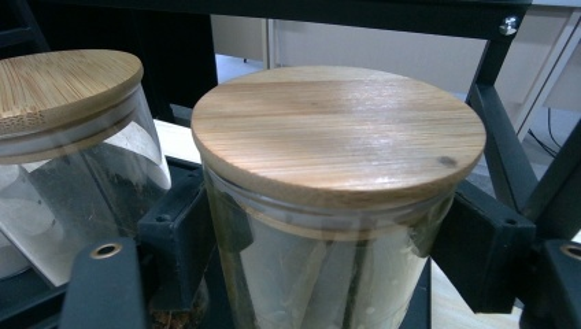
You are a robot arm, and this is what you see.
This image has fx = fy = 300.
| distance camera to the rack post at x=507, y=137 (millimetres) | 124 |
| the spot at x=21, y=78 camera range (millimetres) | 100 |
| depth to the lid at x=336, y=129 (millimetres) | 66 |
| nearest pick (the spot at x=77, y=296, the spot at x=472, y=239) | spot at x=77, y=296 |
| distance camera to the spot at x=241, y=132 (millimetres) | 65 |
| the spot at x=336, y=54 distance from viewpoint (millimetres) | 1410 |
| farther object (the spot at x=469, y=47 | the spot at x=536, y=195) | spot at x=469, y=47 |
